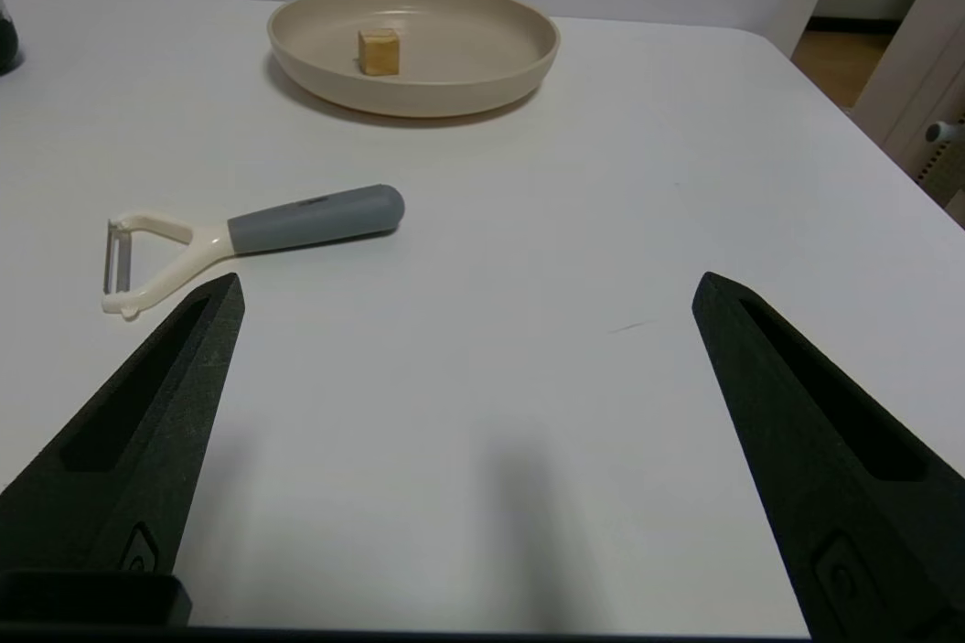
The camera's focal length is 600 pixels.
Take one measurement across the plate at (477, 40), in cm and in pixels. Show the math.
Physical size ≈ 20.9 cm
Opposite edges: (273, 50), (556, 50)
Apparent size = 556 − 273 = 283 px
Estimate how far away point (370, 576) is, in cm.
17.6
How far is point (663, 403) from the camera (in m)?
0.232
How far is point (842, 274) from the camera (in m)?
0.303
